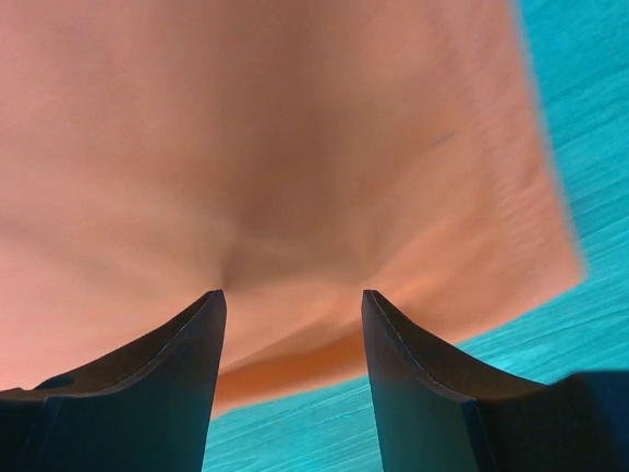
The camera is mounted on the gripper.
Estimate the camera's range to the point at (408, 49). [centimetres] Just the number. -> 11.2
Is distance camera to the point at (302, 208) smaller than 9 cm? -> no
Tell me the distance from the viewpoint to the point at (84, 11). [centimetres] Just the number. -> 9.8
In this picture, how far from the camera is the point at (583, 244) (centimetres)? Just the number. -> 16.9
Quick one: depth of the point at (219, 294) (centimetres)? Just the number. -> 14.1
